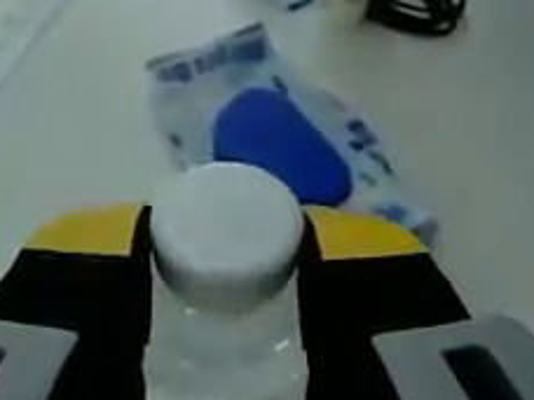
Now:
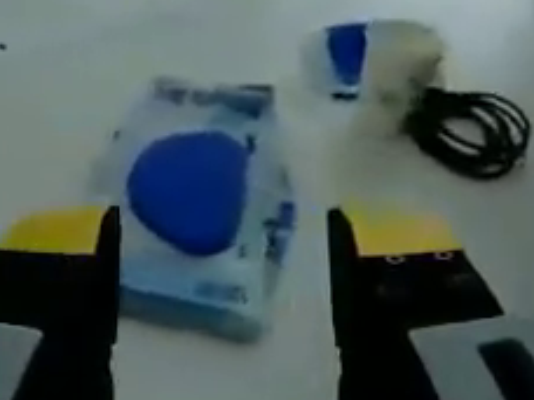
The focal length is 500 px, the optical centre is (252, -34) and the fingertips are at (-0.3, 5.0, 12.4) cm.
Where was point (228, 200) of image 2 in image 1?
[317, 144]
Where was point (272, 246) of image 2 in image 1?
[381, 163]
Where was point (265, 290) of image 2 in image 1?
[409, 198]
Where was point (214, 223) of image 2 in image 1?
[328, 169]
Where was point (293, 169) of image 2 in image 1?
[327, 89]
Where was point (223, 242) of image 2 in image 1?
[347, 180]
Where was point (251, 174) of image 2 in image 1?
[305, 111]
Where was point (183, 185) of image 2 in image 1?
[274, 151]
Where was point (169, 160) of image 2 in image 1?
[241, 135]
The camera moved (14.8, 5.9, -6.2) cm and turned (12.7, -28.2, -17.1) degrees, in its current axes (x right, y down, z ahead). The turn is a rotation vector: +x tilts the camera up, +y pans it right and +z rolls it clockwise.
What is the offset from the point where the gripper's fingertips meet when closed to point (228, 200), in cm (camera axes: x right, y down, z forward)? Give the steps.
Match in image 1: (317, 144)
Lens distortion: significant, but it mostly cancels in the depth
Without the rotation = (317, 144) rotated by (-12.7, 28.2, 17.1) degrees = (534, 395)
Shift in x = 534 − 228 = 306 px
Pixels from centre = 534 − 252 = 282 px
Depth = (focal length × move right − pixels from centre × move ahead) ÷ shift = (500 × 14.8 − 282 × (-6.2)) ÷ 306 = (7400 − (-1748.4)) ÷ 306 = 9148.4 ÷ 306 = 29.9 cm
Right of the camera ≈ -1.6 cm
Down from the camera ≈ 15.2 cm
Offset = (right, down, depth) − fingertips = (-1.6, 15.2, 29.9) − (-0.3, 5.0, 12.4) = (-1.3, 10.2, 17.5) cm
Between the fingers? no
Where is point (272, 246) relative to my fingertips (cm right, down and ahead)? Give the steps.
Match in image 1: (381, 163)
Lens distortion: significant, but it mostly cancels in the depth
Without the rotation = (381, 163) rotated by (-12.7, 28.2, 17.1) degrees = (632, 486)
Shift in x = 632 − 272 = 360 px
Pixels from centre = 632 − 252 = 380 px
Depth = (focal length × move right − pixels from centre × move ahead) ÷ shift = (500 × 14.8 − 380 × (-6.2)) ÷ 360 = (7400 − (-2356)) ÷ 360 = 9756 ÷ 360 = 27.1 cm
Right of the camera ≈ 1.3 cm
Down from the camera ≈ 17.2 cm
Offset = (right, down, depth) − fingertips = (1.3, 17.2, 27.1) − (-0.3, 5.0, 12.4) = (1.6, 12.2, 14.7) cm
Between the fingers? no
